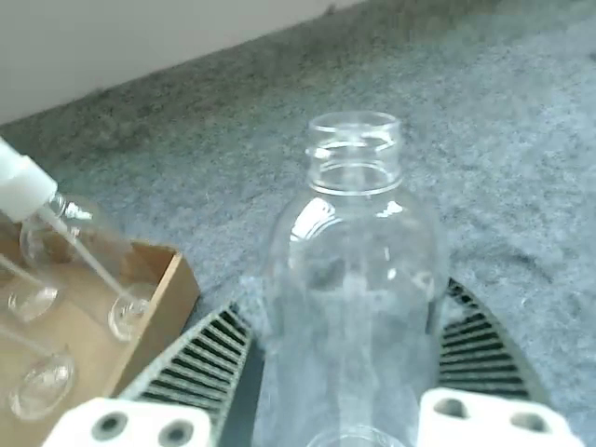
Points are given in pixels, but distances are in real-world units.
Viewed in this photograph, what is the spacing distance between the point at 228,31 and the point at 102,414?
437mm

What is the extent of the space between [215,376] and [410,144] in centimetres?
27.4

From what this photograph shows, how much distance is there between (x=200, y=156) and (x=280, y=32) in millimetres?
195

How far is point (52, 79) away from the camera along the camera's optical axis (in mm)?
412

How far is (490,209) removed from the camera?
28.1 cm

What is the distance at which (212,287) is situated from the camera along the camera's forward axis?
27.3 centimetres

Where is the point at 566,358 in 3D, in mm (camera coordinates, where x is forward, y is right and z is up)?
(218, 139, -71)

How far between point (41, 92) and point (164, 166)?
0.177 m

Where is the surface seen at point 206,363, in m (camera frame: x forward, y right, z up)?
(0.098, -0.021, -0.033)

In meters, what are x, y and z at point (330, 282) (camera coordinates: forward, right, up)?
(0.108, 0.008, -0.015)

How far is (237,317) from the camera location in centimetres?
11.3

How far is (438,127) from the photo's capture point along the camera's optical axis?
33.6cm

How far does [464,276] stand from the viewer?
25.4cm

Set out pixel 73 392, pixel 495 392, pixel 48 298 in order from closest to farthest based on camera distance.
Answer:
pixel 495 392
pixel 73 392
pixel 48 298

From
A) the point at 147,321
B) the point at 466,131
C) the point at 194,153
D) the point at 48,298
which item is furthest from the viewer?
the point at 194,153

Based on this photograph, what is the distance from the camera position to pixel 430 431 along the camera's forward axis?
6.9 centimetres

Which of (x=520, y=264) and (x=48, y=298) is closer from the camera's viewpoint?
(x=520, y=264)

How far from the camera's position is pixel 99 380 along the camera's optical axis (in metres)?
0.244

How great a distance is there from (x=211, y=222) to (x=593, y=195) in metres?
0.260

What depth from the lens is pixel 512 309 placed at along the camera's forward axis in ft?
0.782

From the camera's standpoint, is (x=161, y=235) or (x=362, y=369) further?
(x=161, y=235)
